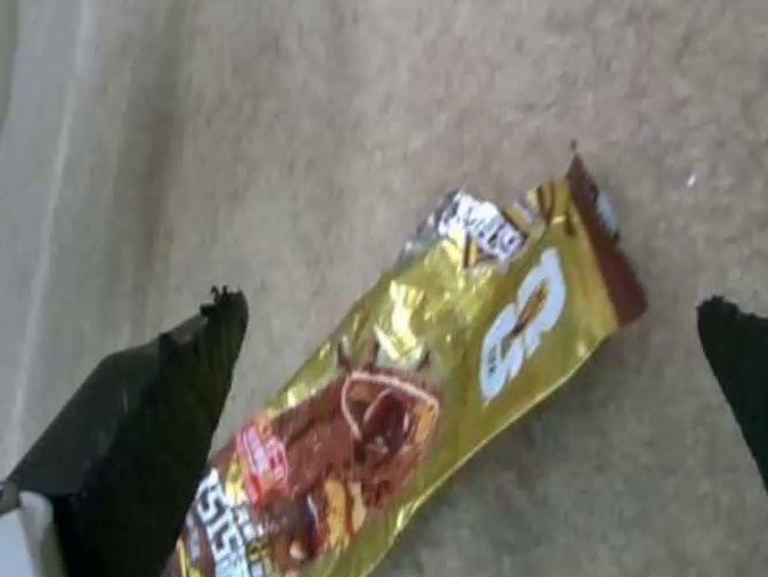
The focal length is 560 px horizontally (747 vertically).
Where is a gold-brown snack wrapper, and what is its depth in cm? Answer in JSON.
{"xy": [499, 299], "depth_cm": 16.5}
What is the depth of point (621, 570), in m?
0.152
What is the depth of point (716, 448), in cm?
14.3
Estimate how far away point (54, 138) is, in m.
0.431
